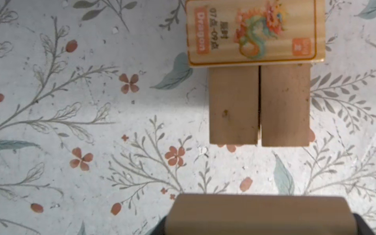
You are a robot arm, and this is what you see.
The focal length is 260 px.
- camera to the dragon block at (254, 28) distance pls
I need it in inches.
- Approx. 4.2 in
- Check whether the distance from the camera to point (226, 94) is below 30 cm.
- Yes
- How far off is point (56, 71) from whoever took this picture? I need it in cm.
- Approx. 18.3 cm
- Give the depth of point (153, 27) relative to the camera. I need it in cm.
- Approx. 16.2 cm
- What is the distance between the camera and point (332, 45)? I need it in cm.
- Approx. 13.7 cm
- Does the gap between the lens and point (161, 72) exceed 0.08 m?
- Yes
